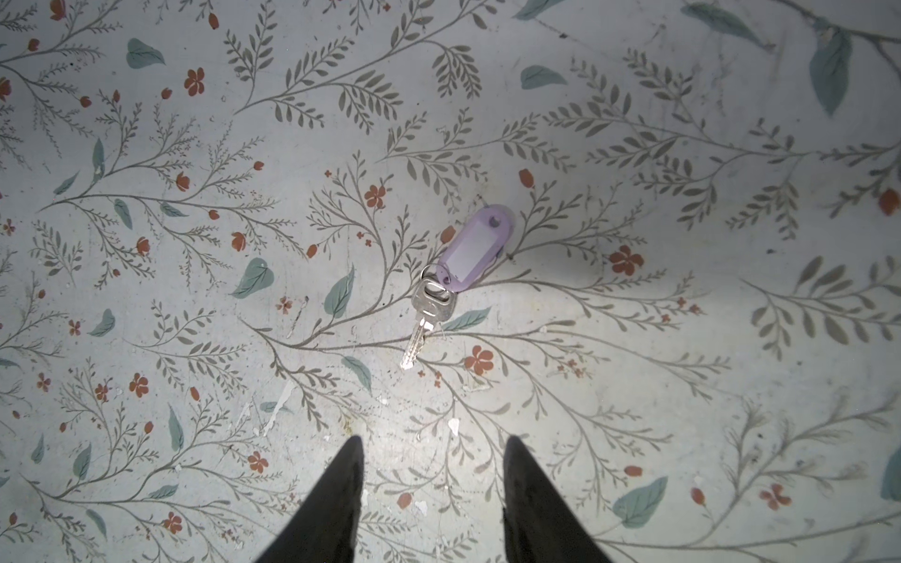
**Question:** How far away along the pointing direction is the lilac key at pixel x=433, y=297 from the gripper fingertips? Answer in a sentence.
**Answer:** Counting only the direction the gripper points, the lilac key at pixel x=433, y=297 is ahead of the jaw tips by 9.3 centimetres.

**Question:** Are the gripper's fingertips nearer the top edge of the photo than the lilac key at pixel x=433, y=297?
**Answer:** No.

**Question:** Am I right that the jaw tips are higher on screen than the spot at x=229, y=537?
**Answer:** Yes.

